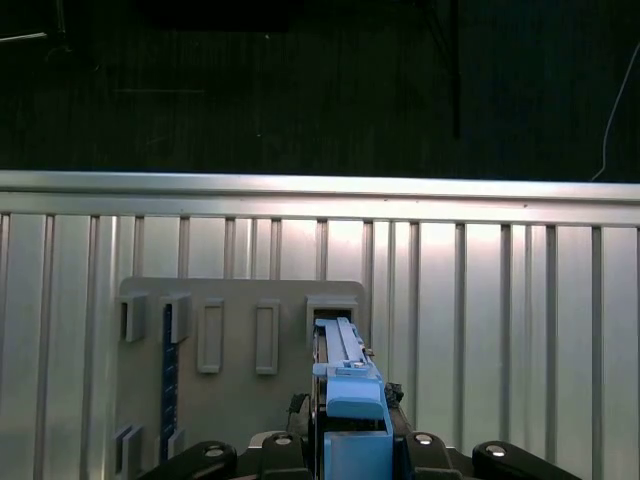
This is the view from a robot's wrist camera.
Checking: how far is the point at (93, 268) from my camera right now? A rough figure will do.

340 millimetres

Range to the point at (85, 293)? A rough figure will do.

337 millimetres

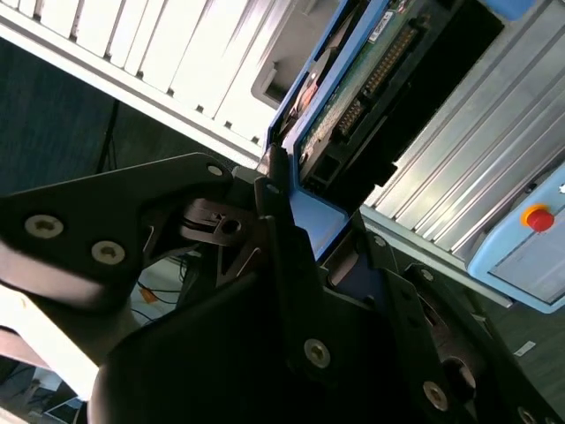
Checking: how far is the point at (118, 290) from my camera right now? A rough figure will do.

68 millimetres

Range to the point at (505, 381)? A rough figure will do.

91 millimetres

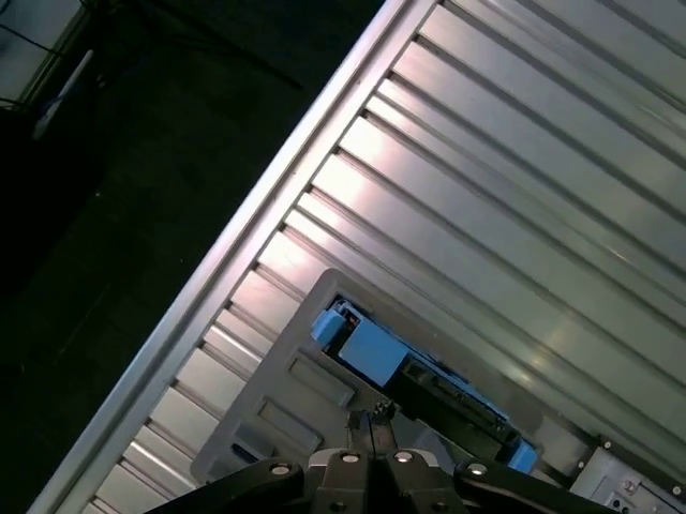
Checking: how far is the point at (328, 330) from my camera right now? A rough figure will do.

192 millimetres

Range to the point at (450, 172)? A rough figure will do.

358 millimetres

